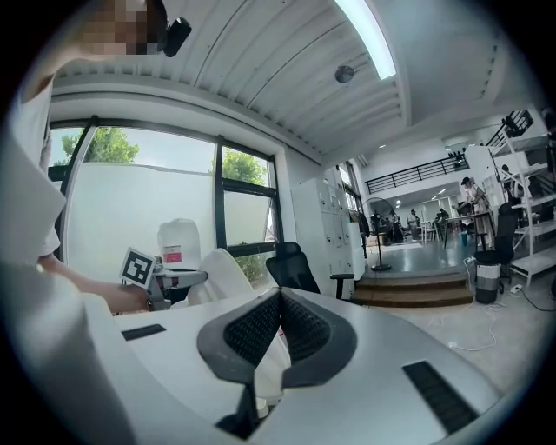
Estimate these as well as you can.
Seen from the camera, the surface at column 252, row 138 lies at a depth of 1.69 m.
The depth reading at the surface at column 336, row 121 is 1.76 m.
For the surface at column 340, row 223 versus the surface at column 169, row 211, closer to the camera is the surface at column 169, row 211.
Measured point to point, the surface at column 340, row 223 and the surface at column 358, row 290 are 1.23 m apart.
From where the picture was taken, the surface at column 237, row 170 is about 1.73 m away.
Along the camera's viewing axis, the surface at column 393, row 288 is 1.52 m out.
